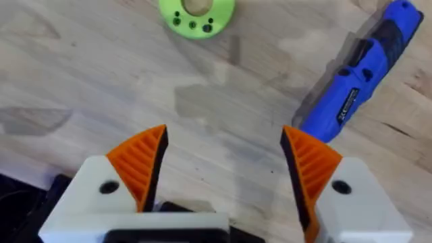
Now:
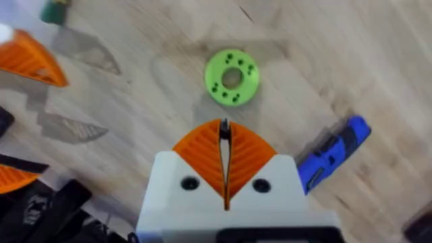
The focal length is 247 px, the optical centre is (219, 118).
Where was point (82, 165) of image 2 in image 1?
[63, 157]
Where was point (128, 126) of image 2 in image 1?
[93, 100]
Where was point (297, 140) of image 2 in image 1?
[313, 63]
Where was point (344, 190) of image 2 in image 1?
[397, 114]
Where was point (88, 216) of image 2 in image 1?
hidden
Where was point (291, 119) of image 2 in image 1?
[296, 34]
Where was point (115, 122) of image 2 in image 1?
[77, 99]
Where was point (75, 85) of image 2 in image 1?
[15, 65]
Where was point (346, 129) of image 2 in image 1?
[383, 25]
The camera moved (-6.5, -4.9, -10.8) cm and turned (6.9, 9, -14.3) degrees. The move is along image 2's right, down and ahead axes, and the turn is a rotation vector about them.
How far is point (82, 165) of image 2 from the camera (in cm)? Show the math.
In image 1: (63, 157)
Lens distortion: small
Corrected for the turn = (63, 157) rotated by (-6.9, -9, 14.3) degrees = (-11, 144)
Disparity in x = -11 − 82 = -93 px
Pixels from centre = -11 − 219 = -230 px
Depth = (focal length × move right − pixels from centre × move ahead) / disparity = (247 × (-6.5) − (-230) × (-10.8)) / (-93) = (-1605.5 − 2484) / (-93) = -4089.5 / (-93) = 44.0 cm
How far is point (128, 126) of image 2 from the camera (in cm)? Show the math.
In image 1: (93, 100)
Lens distortion: small
Corrected for the turn = (93, 100) rotated by (-6.9, -9, 14.3) degrees = (47, 91)
Disparity in x = 47 − 128 = -81 px
Pixels from centre = 47 − 219 = -172 px
Depth = (focal length × move right − pixels from centre × move ahead) / disparity = (247 × (-6.5) − (-172) × (-10.8)) / (-81) = (-1605.5 − 1857.6) / (-81) = -3463.1 / (-81) = 42.8 cm
